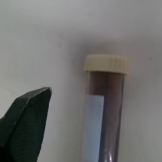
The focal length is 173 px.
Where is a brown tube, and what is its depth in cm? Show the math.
Position in the image: (102, 119)
Edges: (85, 117), (120, 119)
Apparent span = sqrt((120 - 85)**2 + (119 - 117)**2) = 35 px
Physical span ~ 2.6 cm
Depth = focal length * physical span / apparent span = 173 * 2.6 / 35 = 12.9 cm
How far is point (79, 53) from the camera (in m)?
0.15
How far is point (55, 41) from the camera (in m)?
0.16
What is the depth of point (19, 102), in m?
0.07
